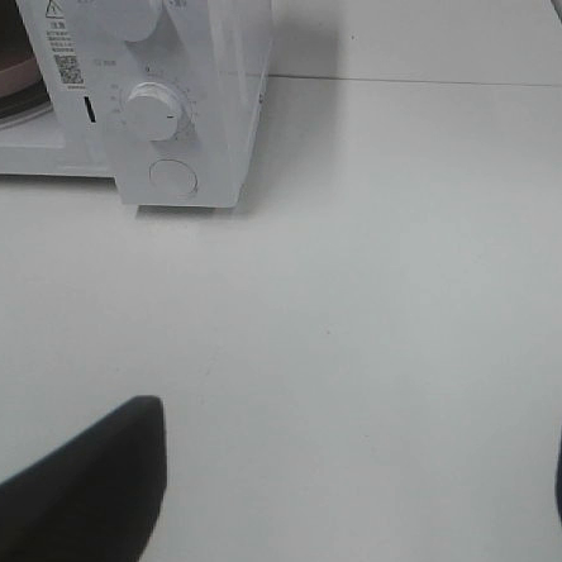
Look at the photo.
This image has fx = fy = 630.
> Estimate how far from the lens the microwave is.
about 0.438 m
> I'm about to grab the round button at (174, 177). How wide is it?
about 0.036 m
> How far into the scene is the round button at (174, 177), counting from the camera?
about 0.494 m
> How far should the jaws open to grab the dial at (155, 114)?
about 0.040 m
